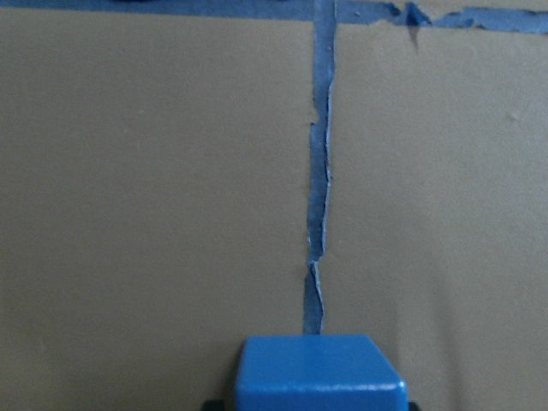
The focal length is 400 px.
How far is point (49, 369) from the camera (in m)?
0.158
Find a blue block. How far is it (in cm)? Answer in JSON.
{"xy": [303, 372], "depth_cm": 12.1}
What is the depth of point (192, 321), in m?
0.160
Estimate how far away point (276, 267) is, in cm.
16.1
